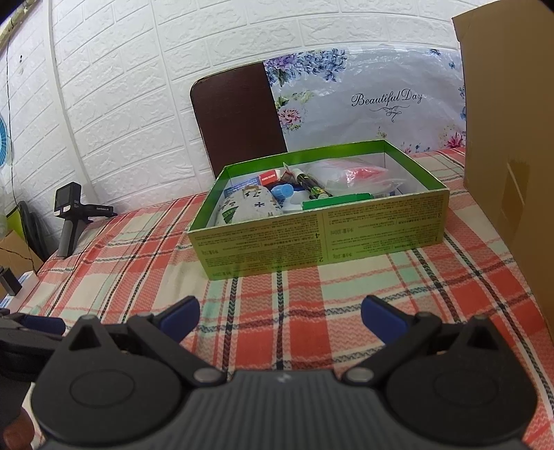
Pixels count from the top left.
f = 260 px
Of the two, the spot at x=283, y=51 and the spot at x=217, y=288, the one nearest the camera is the spot at x=217, y=288.
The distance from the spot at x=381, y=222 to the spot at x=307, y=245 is 8 cm.
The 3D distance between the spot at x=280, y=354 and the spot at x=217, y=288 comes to 12 cm.
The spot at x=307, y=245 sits 26 cm from the camera.
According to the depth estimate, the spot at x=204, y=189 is 60 cm from the camera.
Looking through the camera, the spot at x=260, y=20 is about 39 cm away.
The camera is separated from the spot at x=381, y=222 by 25 cm.
